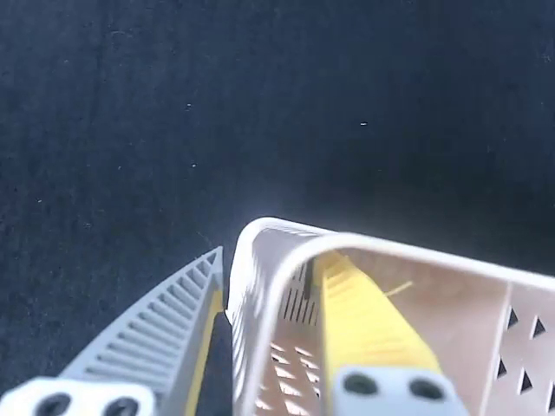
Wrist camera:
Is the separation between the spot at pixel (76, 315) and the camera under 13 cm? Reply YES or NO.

NO.

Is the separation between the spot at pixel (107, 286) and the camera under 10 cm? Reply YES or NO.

NO.

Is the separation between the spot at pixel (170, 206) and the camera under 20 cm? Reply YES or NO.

NO.

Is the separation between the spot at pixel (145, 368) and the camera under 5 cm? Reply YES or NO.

NO.

